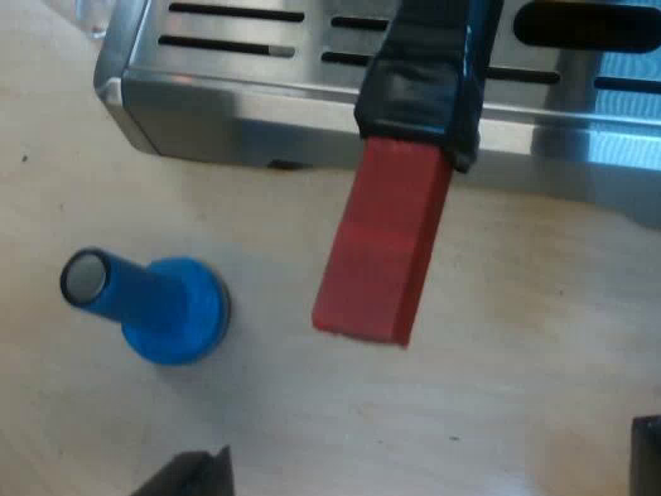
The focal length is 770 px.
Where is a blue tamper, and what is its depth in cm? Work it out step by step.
Pixel: (158, 303)
Opposite edges: (65, 299), (229, 317)
Size in pixels = sqrt((229 - 65)**2 + (317 - 299)**2) = 165 px
True size ~ 7.4 cm
Distance from the camera = focal length * true size / size in pixels = 770 * 7.4 / 165 = 34.5 cm
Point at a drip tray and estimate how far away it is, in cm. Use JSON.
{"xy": [631, 126], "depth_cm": 27.7}
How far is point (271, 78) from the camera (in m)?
0.323
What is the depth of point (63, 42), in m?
0.434
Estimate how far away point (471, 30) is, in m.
0.183
